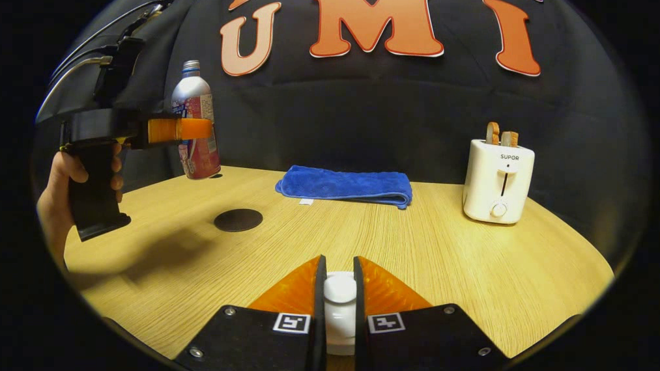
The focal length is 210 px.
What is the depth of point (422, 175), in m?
0.549
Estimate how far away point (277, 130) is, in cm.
63.4
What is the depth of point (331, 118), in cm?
56.5
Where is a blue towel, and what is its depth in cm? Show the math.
Location: (307, 182)
Endpoints: (283, 178), (411, 192)
Span in the image = √((411 − 283)² + (192 − 178)²) = 129 px
Real span ≈ 32.1 cm
Distance = focal length × real span ÷ span in the image = 210 × 32.1 ÷ 129 = 52.3 cm
